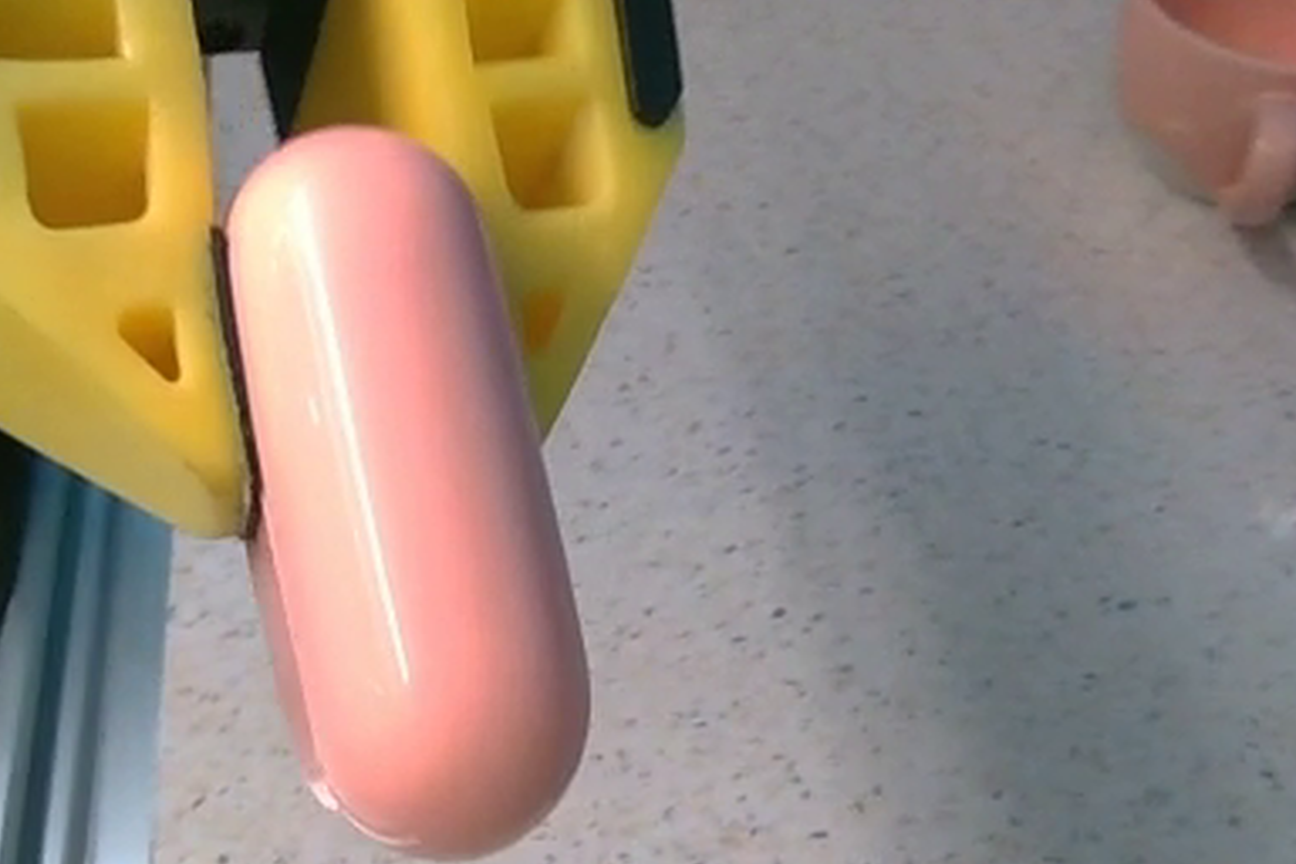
The salmon-pink charging case at (406,558) width?

23 millimeters

Estimate the physical length of the salmon-pink charging case at (406,558) from the picture.

56 millimeters

